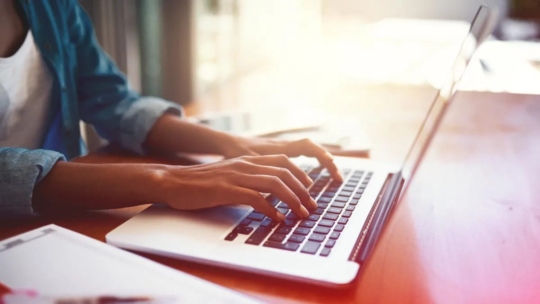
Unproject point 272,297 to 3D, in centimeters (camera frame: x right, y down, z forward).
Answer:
(0, 14, 44)

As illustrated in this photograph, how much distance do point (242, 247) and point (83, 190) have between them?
0.80 feet

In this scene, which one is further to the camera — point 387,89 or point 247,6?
point 247,6

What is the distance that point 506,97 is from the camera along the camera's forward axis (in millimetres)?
1481

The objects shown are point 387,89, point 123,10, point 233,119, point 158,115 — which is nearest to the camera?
point 158,115

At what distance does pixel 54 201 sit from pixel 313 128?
63cm

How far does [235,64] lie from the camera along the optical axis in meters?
3.47

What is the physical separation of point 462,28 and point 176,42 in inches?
152

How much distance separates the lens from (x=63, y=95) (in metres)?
0.96

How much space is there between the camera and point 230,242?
515 millimetres

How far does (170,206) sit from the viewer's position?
0.61 m

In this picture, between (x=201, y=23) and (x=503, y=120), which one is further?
(x=201, y=23)

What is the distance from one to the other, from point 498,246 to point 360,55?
14.4 ft

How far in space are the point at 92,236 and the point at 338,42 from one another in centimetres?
536

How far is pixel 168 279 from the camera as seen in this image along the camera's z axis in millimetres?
422

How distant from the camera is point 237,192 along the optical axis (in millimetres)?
582

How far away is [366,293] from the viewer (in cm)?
46

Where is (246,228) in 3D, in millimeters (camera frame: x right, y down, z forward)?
(-28, 91, 552)

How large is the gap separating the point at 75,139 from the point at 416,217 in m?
0.76

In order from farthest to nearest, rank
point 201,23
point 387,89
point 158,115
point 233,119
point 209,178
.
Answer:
point 201,23 > point 387,89 > point 233,119 > point 158,115 > point 209,178

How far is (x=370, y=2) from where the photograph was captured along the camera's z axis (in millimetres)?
5695

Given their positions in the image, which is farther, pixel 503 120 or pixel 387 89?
pixel 387 89

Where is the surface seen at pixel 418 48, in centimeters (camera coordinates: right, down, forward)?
(152, -106, 474)
